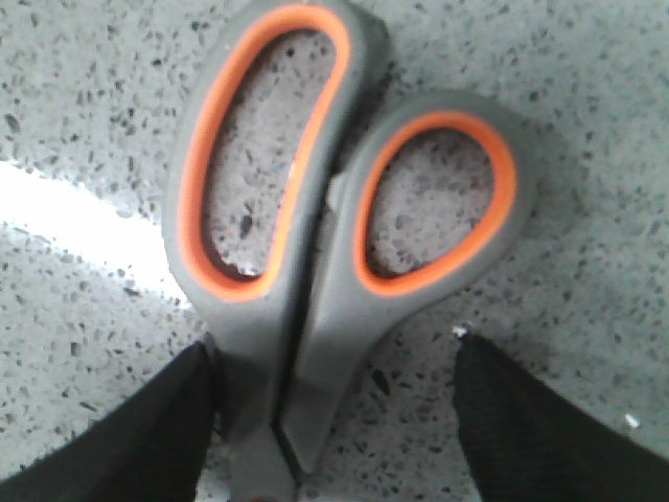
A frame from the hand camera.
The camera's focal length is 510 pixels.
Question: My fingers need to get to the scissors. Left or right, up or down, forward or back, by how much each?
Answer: 1.1 centimeters to the left; 1.0 centimeters up; 0.4 centimeters forward

